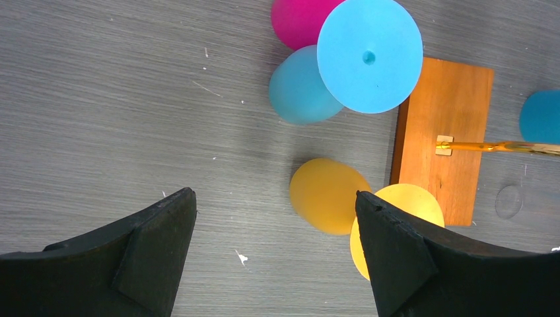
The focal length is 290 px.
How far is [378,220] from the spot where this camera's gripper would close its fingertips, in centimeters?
5.5

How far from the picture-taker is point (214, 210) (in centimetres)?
33.5

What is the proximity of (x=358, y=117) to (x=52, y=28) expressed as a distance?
347 millimetres

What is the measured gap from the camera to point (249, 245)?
0.348m

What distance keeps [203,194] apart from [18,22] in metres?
0.249

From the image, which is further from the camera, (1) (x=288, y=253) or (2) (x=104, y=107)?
(1) (x=288, y=253)

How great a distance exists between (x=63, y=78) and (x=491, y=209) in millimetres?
572

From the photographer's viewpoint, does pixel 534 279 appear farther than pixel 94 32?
No

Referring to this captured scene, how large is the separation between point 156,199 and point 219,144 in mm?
95

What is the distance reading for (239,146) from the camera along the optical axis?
0.334m

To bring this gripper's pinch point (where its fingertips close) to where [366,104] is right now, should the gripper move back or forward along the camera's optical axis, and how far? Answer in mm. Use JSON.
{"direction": "forward", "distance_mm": 36}

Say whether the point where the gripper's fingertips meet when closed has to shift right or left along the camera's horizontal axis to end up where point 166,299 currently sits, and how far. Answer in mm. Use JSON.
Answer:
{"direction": "left", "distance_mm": 42}

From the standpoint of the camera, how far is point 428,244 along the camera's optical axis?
0.078 m

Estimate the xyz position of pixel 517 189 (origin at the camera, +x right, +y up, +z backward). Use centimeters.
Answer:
(35.5, -4.4, -42.2)

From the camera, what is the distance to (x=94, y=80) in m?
0.297

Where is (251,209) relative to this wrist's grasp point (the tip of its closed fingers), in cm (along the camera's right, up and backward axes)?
(-3.1, -4.1, -19.5)

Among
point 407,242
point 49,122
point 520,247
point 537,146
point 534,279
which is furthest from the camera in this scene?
point 520,247

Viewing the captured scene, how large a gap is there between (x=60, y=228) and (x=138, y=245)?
293 millimetres

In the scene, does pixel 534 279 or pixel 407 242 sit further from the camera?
pixel 407 242

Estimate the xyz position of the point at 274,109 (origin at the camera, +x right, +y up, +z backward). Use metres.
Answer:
(-0.007, 0.060, -0.338)

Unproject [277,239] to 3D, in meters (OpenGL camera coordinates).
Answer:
(-0.003, -0.098, -0.354)

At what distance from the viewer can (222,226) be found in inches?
13.34

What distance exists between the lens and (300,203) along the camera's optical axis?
0.319 m

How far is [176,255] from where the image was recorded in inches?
4.78

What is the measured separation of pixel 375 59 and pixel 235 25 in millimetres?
195

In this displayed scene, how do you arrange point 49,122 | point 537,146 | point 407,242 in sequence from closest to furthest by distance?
point 407,242 < point 537,146 < point 49,122

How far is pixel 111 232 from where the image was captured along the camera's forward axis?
88 mm
